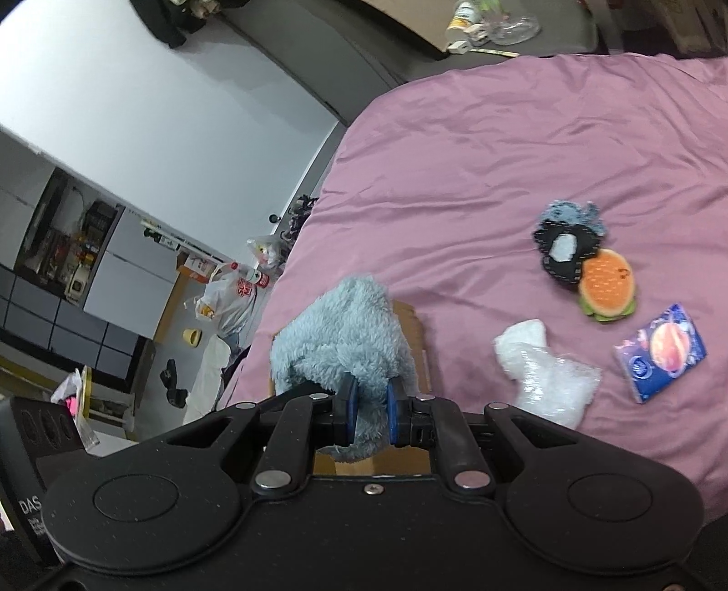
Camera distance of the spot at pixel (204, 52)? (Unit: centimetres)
106 cm
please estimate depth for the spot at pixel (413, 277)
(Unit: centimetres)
39 cm
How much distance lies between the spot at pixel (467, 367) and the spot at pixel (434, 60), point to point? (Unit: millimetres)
710 mm
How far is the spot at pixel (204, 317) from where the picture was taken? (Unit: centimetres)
139 cm
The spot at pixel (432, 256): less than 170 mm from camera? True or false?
false
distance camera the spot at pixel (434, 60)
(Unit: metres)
0.64 m
